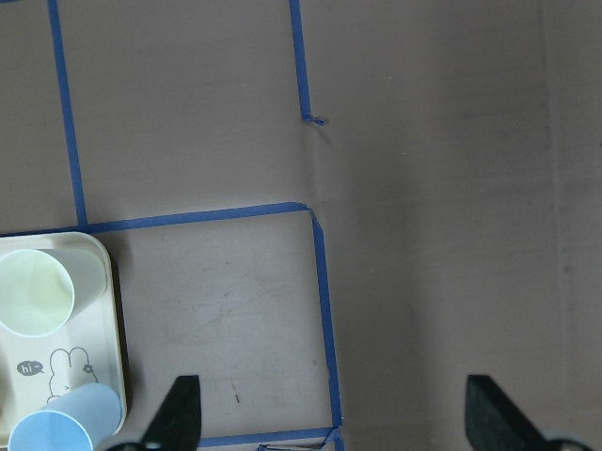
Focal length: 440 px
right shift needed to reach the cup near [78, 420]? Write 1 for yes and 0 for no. 0
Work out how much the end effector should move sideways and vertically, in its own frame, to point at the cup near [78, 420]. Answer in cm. Left: 21.2 cm, down: 13.7 cm
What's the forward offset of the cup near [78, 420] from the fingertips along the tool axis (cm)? About 20.7 cm
